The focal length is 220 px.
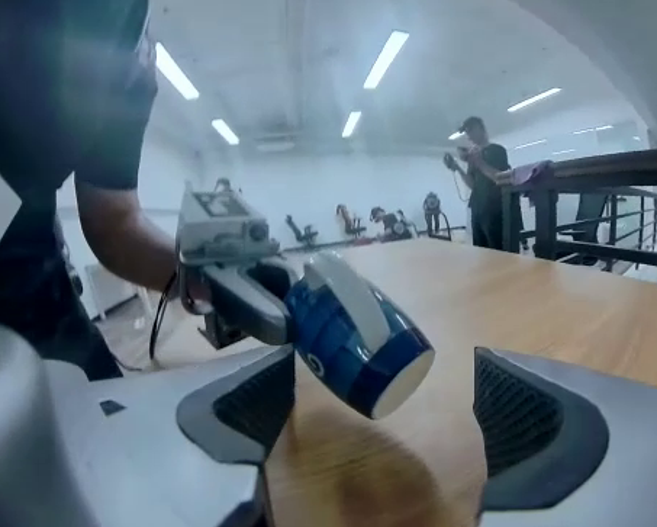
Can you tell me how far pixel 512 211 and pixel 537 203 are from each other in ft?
0.400

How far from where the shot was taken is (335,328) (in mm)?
110

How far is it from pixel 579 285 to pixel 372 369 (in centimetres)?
43.1

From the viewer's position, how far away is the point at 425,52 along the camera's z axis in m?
2.336

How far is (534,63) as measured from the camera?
1.779 meters

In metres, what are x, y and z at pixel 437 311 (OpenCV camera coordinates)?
(0.160, 0.075, 0.298)

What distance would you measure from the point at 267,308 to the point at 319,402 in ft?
0.352

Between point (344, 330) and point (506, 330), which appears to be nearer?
point (344, 330)

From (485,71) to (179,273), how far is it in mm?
5079

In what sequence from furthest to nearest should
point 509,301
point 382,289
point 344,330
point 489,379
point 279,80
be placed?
point 279,80 → point 382,289 → point 509,301 → point 344,330 → point 489,379

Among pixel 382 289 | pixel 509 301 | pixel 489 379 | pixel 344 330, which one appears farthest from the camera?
pixel 382 289

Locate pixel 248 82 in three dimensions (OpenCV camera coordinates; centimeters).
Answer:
(-152.7, -300.1, 305.6)

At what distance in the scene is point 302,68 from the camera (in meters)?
2.870

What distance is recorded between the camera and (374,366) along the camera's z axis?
0.095 metres

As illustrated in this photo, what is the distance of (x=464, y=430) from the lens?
0.385ft

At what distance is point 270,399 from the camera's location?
0.076 meters

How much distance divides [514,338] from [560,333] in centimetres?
6.2

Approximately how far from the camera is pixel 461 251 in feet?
1.990

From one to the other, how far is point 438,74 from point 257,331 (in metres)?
4.810

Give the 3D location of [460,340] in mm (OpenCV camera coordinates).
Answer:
(149, 94, 218)

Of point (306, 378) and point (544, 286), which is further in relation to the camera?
point (544, 286)

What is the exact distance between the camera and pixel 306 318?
12.4 centimetres
